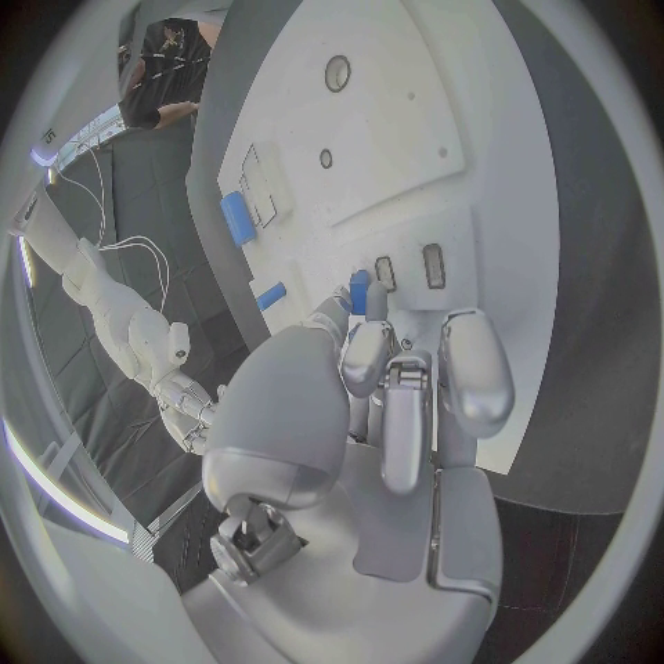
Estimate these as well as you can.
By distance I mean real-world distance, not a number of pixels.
what is distance between pixel (378, 148) and pixel (190, 368)
116.7 cm.

In this picture, how far from the camera is pixel (190, 368)?
86.0 cm.

Let me check the distance from pixel (195, 195) to pixel (484, 277).
64.6 cm.

Out of pixel (381, 244) and pixel (262, 213), which is closer in?
Pixel (381, 244).

